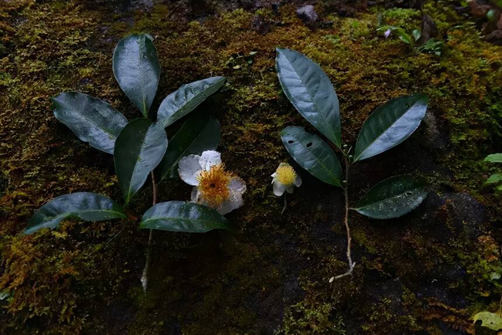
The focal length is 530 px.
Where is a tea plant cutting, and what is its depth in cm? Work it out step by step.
Pixel: (138, 145)
Edges: (143, 287), (152, 40)
Span in the image = √((152 - 143)² + (287 - 40)²) = 247 px
True span ≈ 17.8 cm
Distance from the camera = focal length × true span / span in the image = 530 × 17.8 / 247 = 38.2 cm
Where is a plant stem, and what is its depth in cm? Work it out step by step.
Pixel: (346, 220)
Edges: (344, 152), (348, 274)
Span in the image = √((348 - 344)² + (274 - 152)²) = 122 px
True span ≈ 8.1 cm
Distance from the camera = focal length × true span / span in the image = 530 × 8.1 / 122 = 35.2 cm
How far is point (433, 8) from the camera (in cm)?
51.0
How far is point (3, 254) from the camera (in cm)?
34.8
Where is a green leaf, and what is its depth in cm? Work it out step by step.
Pixel: (75, 209)
Edges: (30, 218), (119, 204)
Span in the image = √((119 - 30)² + (218 - 204)²) = 90 px
True span ≈ 5.7 cm
Distance from the camera = focal length × true span / span in the image = 530 × 5.7 / 90 = 33.6 cm
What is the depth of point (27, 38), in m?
0.45
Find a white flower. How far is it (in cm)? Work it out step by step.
Pixel: (211, 182)
Edges: (184, 156), (239, 206)
Span in the image = √((239 - 184)² + (206 - 156)²) = 74 px
True span ≈ 5.2 cm
Distance from the camera = focal length × true span / span in the image = 530 × 5.2 / 74 = 37.2 cm
